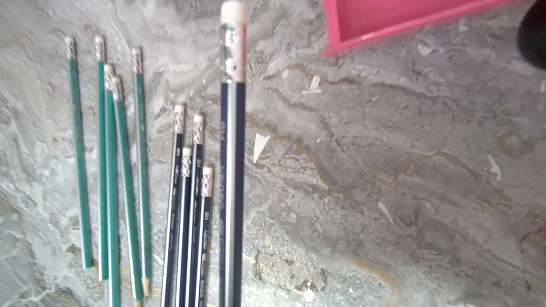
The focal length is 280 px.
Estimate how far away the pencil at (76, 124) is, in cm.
22.4
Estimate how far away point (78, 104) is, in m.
0.243
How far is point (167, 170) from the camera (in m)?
0.215
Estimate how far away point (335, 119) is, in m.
0.174
